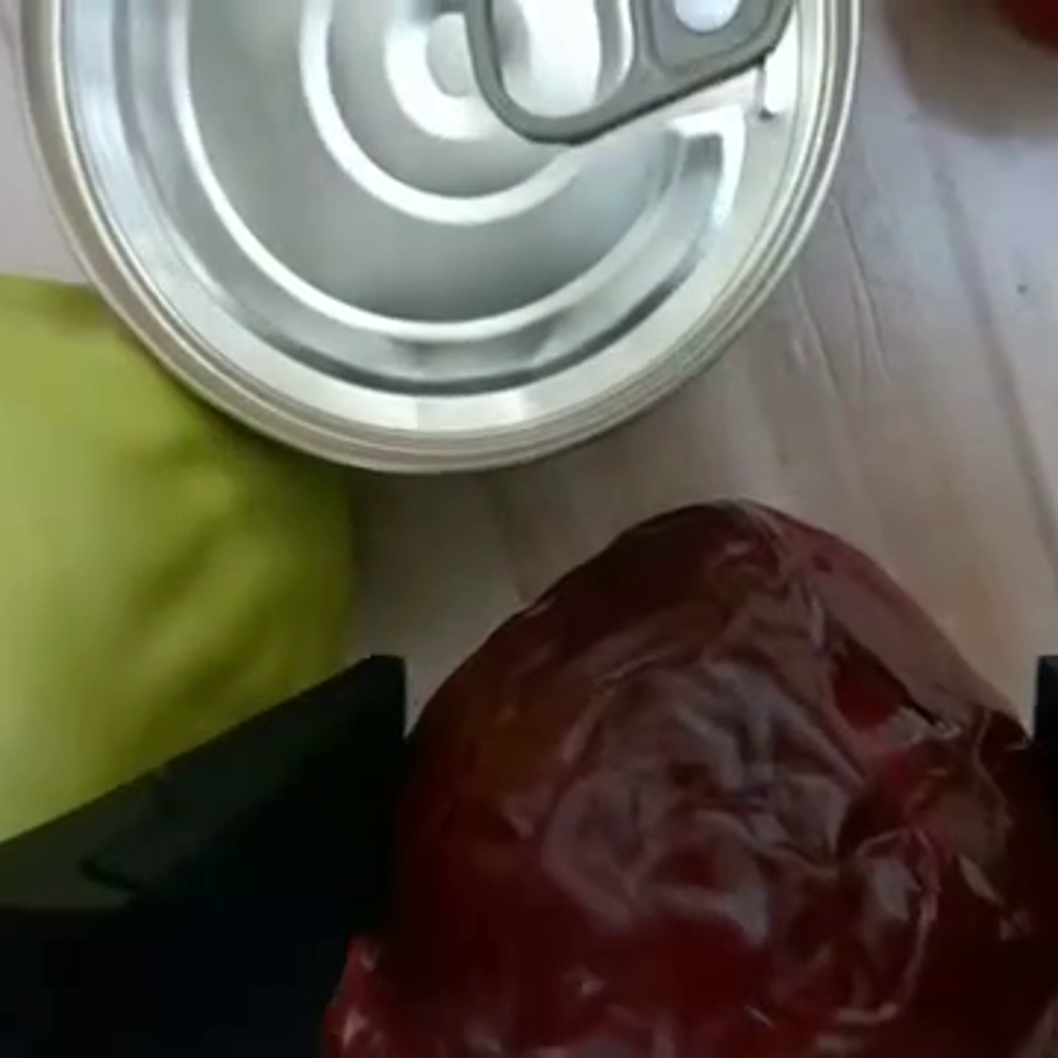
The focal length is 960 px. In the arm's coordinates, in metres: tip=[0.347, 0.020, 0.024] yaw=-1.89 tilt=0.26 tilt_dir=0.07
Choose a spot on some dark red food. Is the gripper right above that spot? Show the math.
Dark red food: at (715, 794)
Where the gripper would land: (724, 695)
Gap right in the picture ≈ -0.001 m
Gap up in the picture ≈ 0.001 m
Picture right, in the arm's axes = (cos(yaw), sin(yaw)) = (cos(-1.89), sin(-1.89)) = (-0.314, -0.949)
Picture up, in the arm's axes = (-sin(yaw), cos(yaw)) = (0.949, -0.314)
Move = gap right * picture right + gap up * picture up = -0.001 * (-0.314, -0.949) + 0.001 * (0.949, -0.314) = (0.001, 0.001) m
Target = tip + move = (0.347, 0.020) + (0.001, 0.001) = (0.348, 0.021) m
Length of the move = sqrt(0.001^2 + 0.001^2) = 0.001 m
Lined up (within 0.02 m)? 0.001 < 0.02, so yes
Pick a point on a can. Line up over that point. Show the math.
Can: at (436, 204)
Where the gripper would land: (724, 695)
Gap right in the picture ≈ -0.031 m
Gap up in the picture ≈ 0.054 m
Picture right, in the arm's axes = (cos(yaw), sin(yaw)) = (cos(-1.89), sin(-1.89)) = (-0.314, -0.949)
Picture up, in the arm's axes = (-sin(yaw), cos(yaw)) = (0.949, -0.314)
Move = gap right * picture right + gap up * picture up = -0.031 * (-0.314, -0.949) + 0.054 * (0.949, -0.314) = (0.061, 0.012) m
Target = tip + move = (0.347, 0.020) + (0.061, 0.012) = (0.408, 0.032) m
Length of the move = sqrt(0.061^2 + 0.012^2) = 0.062 m
Lined up to begin with (within 0.02 m)? 0.062 >= 0.02, so no
